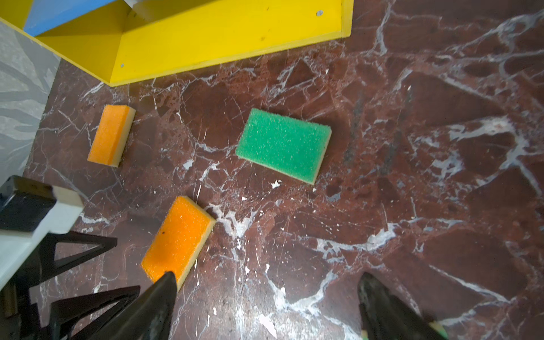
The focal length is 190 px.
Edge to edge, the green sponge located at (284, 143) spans 6.7 cm.
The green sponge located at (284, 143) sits 24.8 cm from the camera.
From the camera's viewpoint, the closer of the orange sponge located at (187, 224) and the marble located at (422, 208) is the marble.
